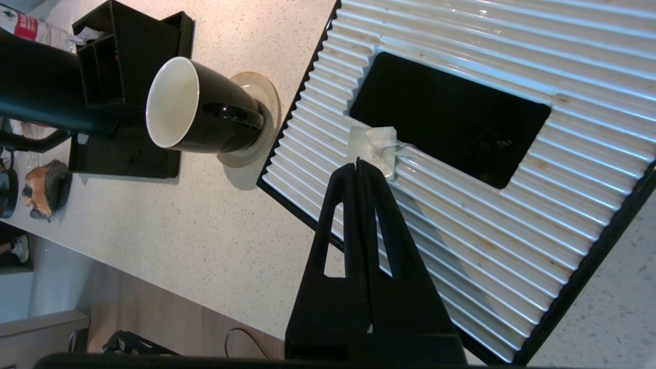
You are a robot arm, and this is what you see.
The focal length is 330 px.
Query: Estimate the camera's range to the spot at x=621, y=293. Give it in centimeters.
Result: approximately 20 cm
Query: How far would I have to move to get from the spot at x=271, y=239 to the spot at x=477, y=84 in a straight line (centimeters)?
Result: approximately 29 cm
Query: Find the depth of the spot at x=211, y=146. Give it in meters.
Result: approximately 0.34 m
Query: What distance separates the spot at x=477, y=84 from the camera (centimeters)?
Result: approximately 12 cm
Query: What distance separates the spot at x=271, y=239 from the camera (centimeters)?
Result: approximately 37 cm
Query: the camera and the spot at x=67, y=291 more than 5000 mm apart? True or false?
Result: false
